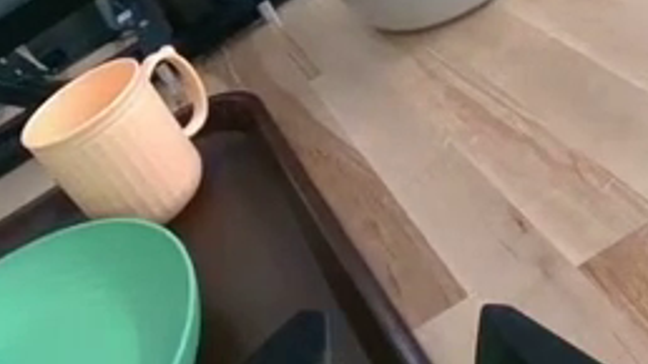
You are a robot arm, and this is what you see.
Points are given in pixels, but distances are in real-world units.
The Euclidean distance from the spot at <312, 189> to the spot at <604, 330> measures 19 centimeters.
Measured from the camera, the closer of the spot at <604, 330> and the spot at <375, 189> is the spot at <604, 330>.
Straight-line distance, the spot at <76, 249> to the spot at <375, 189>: 19 centimeters.
